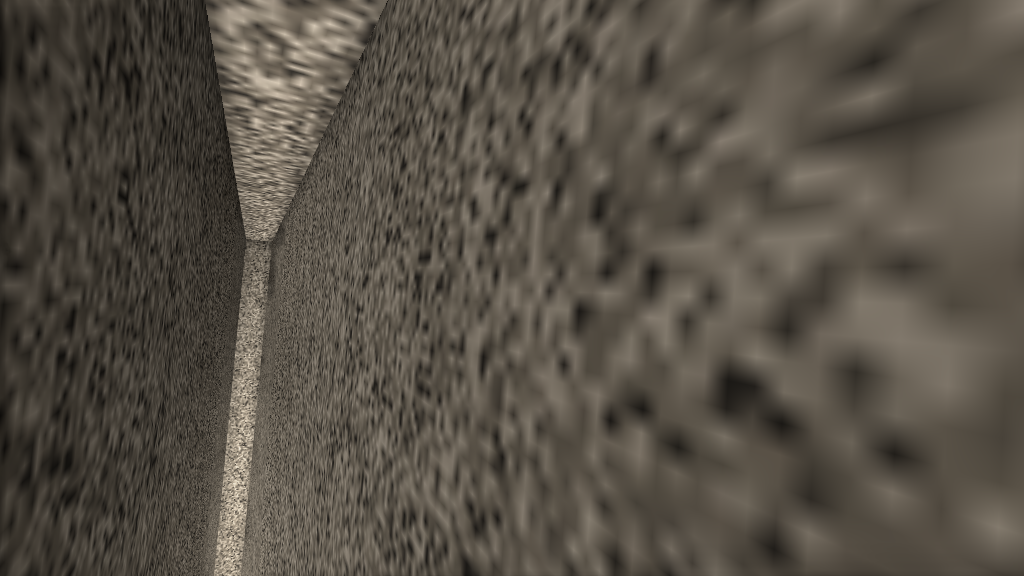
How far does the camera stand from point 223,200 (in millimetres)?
602

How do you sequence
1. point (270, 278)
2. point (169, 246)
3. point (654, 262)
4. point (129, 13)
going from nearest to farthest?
point (654, 262) → point (129, 13) → point (169, 246) → point (270, 278)

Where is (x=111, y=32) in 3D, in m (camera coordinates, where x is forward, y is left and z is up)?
(0.137, 0.118, 0.075)

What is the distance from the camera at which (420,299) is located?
0.598ft

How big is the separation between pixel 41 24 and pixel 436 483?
0.491 feet

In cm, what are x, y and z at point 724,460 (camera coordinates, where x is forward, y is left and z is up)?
(6.3, -2.9, -2.3)

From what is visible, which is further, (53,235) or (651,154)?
(53,235)

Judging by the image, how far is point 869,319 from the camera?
5.0cm

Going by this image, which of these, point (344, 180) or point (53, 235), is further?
point (344, 180)

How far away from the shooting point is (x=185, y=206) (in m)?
0.301

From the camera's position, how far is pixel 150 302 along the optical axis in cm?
22.4

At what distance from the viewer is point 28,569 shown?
114mm

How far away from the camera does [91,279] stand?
0.457 ft

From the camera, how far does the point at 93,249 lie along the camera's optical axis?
139 millimetres

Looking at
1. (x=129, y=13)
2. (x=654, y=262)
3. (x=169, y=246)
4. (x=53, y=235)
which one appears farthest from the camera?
(x=169, y=246)

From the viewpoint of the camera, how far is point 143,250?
0.200 metres

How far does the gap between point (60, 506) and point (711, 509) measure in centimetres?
17.3

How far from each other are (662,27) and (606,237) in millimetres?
37

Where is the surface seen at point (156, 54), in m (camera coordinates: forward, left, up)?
(0.191, 0.146, 0.096)

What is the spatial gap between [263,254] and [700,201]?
2269 millimetres

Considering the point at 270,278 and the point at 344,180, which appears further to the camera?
the point at 270,278

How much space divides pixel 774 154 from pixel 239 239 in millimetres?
1438
